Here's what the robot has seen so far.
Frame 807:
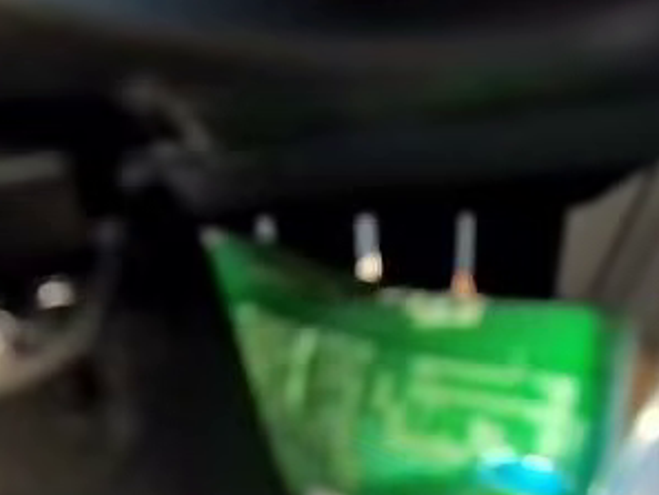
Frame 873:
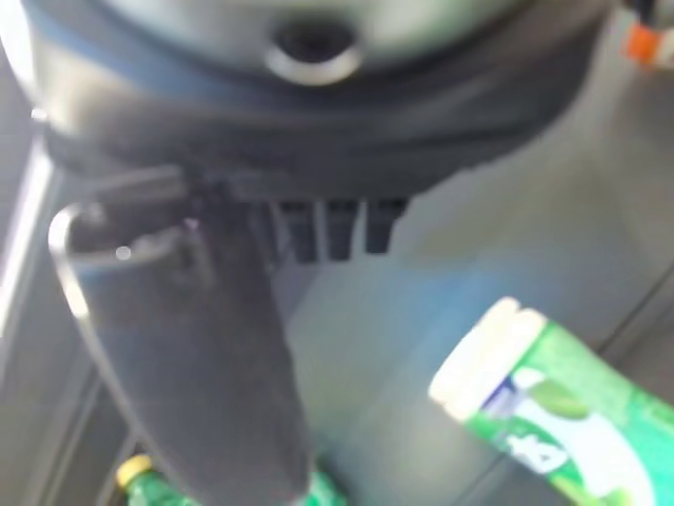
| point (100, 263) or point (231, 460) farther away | point (231, 460) |
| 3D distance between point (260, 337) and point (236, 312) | 0.9 cm |
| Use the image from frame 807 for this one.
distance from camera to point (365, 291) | 8.9 cm |
